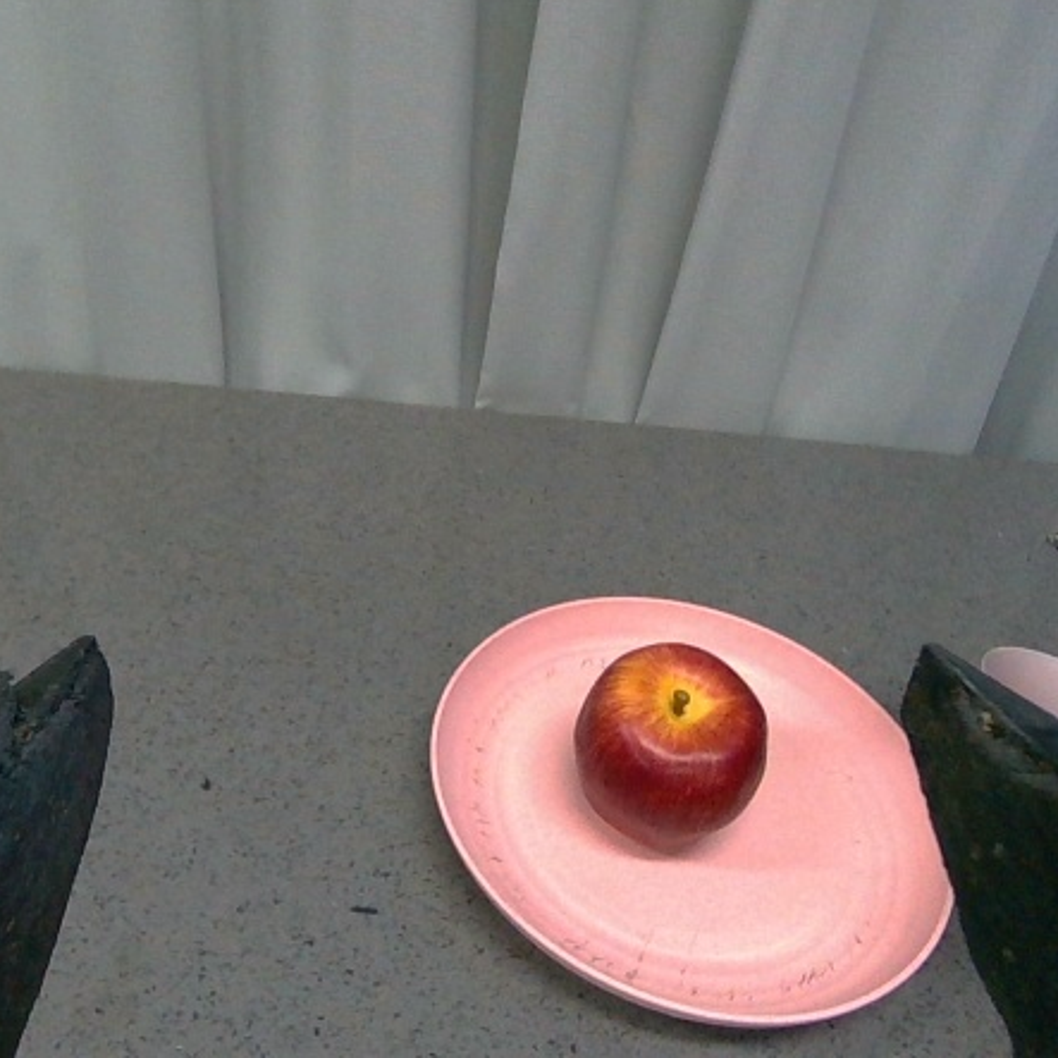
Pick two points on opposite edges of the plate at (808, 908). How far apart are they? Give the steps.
True span: about 22.0 cm
Opposite edges: (446, 689), (940, 935)
Span in the image = sqrt((940 - 446)^2 + (935 - 689)^2) = 552 px
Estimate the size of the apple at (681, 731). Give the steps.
True span: about 8.1 cm
Opposite edges: (599, 814), (737, 675)
Span in the image = sqrt((737 - 599)^2 + (814 - 675)^2) = 196 px
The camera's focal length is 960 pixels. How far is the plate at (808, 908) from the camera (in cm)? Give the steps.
Distance from the camera = focal length * true span / span in the image = 960 * 22.0 / 552 = 38.3 cm
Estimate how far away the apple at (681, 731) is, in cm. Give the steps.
Distance from the camera = focal length * true span / span in the image = 960 * 8.1 / 196 = 39.7 cm
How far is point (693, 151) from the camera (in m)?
0.637
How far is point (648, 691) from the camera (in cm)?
39.2
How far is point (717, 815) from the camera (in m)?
0.376
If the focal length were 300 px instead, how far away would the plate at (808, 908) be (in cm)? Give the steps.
Distance from the camera = focal length * true span / span in the image = 300 * 22.0 / 552 = 12.0 cm
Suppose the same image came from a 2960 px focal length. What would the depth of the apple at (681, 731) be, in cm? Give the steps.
Distance from the camera = focal length * true span / span in the image = 2960 * 8.1 / 196 = 122.3 cm
